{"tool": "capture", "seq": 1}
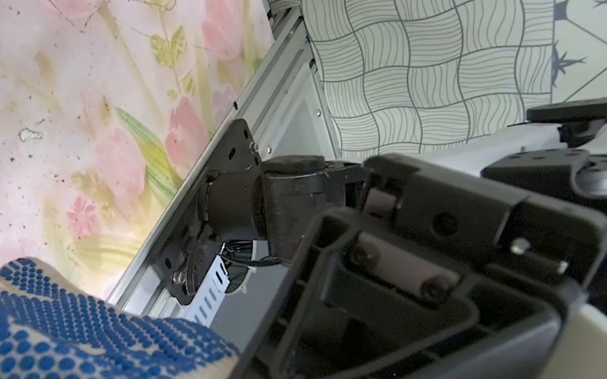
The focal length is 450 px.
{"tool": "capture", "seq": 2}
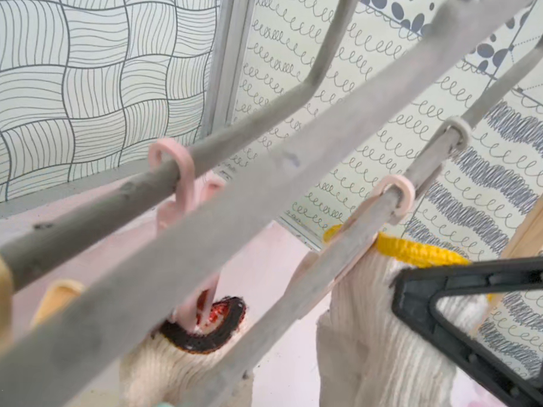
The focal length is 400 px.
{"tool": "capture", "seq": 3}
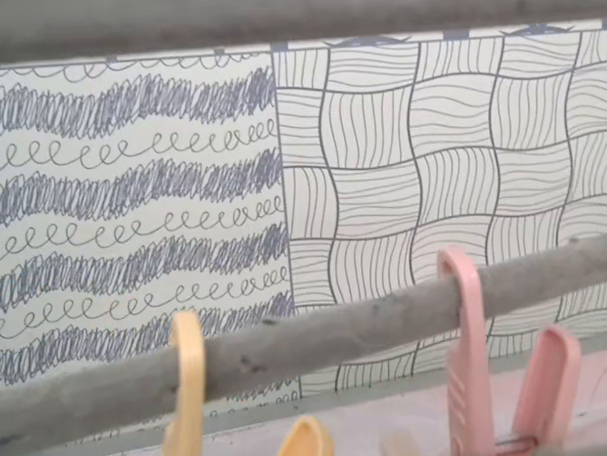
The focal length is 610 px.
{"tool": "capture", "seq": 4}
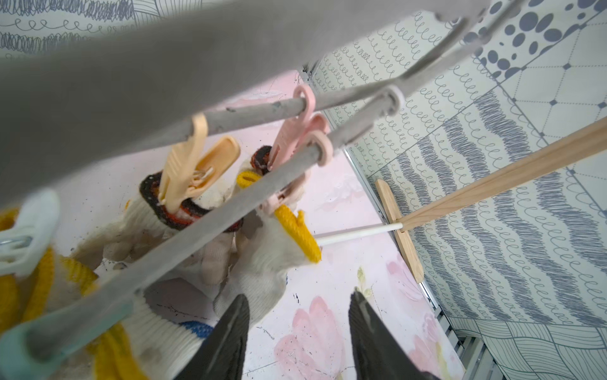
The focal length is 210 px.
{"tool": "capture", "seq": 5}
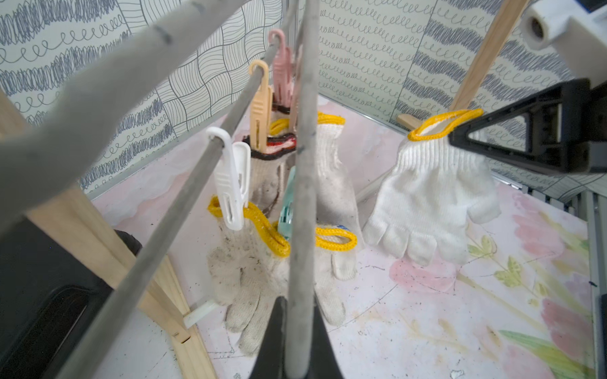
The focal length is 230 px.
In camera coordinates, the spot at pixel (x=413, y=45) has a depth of 487 mm.
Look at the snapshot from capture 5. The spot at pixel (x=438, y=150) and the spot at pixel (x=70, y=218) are 279 mm apart.
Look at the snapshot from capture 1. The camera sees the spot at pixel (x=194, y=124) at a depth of 450 mm.
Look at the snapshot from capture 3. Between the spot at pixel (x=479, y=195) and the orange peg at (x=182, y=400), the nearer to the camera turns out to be the orange peg at (x=182, y=400).
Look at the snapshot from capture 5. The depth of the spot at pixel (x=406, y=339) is 306 mm.
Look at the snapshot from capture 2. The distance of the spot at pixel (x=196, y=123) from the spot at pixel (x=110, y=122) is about 151 mm.
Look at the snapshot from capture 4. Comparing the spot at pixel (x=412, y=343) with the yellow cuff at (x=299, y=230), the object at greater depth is the spot at pixel (x=412, y=343).
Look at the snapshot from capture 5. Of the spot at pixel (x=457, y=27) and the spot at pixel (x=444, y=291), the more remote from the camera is the spot at pixel (x=457, y=27).
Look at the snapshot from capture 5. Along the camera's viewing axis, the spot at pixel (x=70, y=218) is 97 mm out.
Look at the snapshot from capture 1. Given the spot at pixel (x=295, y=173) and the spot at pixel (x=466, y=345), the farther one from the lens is the spot at pixel (x=295, y=173).
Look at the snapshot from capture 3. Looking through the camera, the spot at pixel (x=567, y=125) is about 478 mm away.
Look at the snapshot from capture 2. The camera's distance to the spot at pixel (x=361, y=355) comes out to 152 mm.
